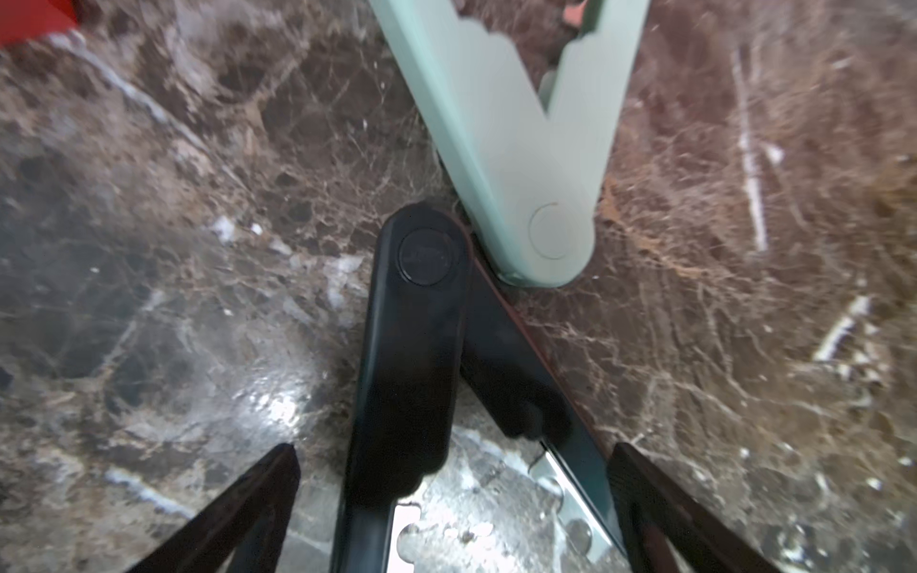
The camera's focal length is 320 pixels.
How far should the hand move laterally to line up with the black pliers @ (412, 347) in cm? A rough figure will do. Number only. Use signs: + is left.
Answer: +1
How big is the sideways gap from the hand to the mint pliers @ (520, 148), and which way in cm? A rough figure will do. Number only. Count left as positive.
Answer: -2
How far must you still advance to be level with the mint pliers @ (520, 148) in cm? A rough figure will do. Number only.
Answer: 4
I'd like the distance from the camera to the black pliers @ (412, 347). Measure in cm. A rough figure will do. Number only.
Answer: 9
